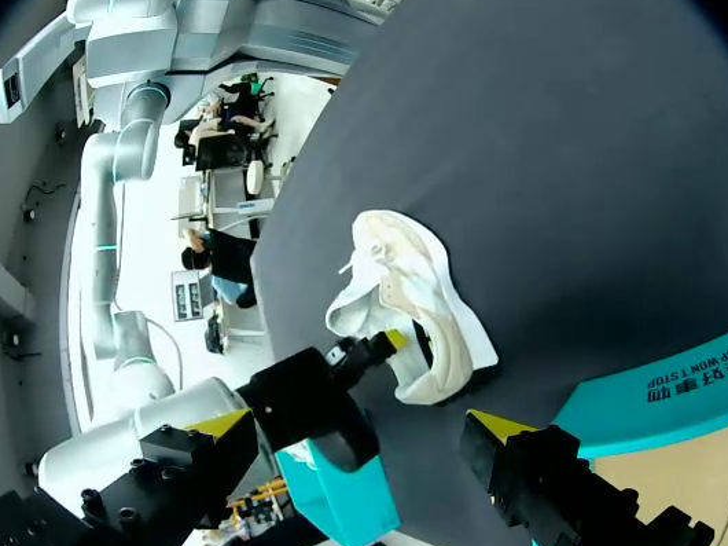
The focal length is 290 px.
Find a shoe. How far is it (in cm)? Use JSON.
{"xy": [400, 288], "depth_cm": 31.4}
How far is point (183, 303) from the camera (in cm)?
285.0
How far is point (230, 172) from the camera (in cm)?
364.5
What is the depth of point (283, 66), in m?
0.663
